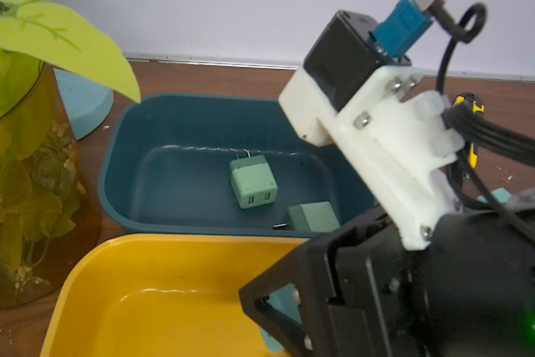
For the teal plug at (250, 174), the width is 4.5 cm.
